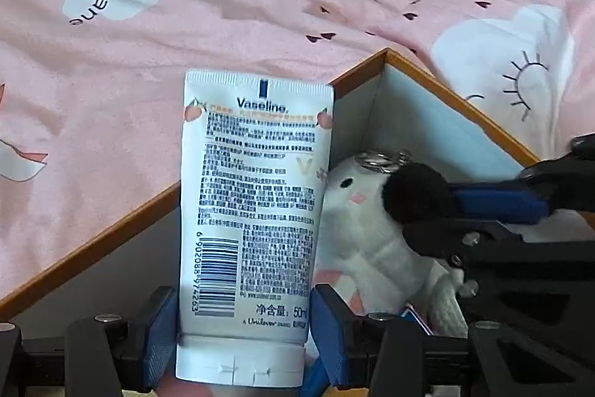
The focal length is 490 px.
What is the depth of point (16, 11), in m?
0.483
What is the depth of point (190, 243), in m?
0.150
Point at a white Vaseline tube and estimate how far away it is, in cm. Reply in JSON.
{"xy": [255, 201], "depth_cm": 15.7}
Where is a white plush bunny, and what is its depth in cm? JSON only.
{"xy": [369, 247], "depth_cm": 21.5}
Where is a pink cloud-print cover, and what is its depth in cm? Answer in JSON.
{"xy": [15, 57], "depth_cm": 40.6}
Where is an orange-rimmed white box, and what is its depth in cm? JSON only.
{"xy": [117, 231], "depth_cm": 17.0}
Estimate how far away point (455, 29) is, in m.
0.385
